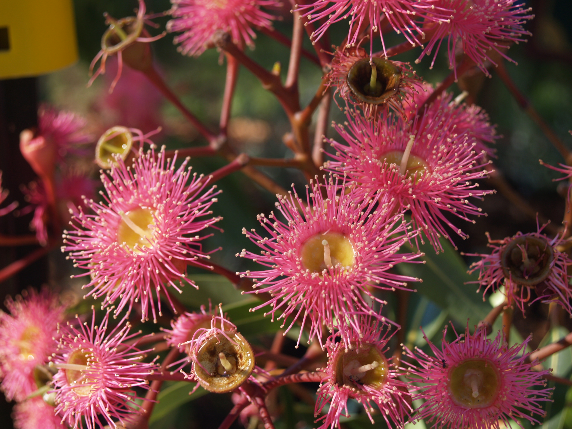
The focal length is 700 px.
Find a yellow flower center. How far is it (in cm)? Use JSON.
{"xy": [327, 251], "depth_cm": 13.5}
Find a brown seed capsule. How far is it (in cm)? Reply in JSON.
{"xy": [223, 361], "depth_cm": 12.8}
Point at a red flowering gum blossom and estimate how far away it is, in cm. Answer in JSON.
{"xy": [327, 258], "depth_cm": 13.5}
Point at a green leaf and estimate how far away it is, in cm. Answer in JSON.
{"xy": [448, 283], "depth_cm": 18.0}
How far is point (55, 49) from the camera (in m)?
0.181
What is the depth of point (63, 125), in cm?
19.2
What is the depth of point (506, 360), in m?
0.136
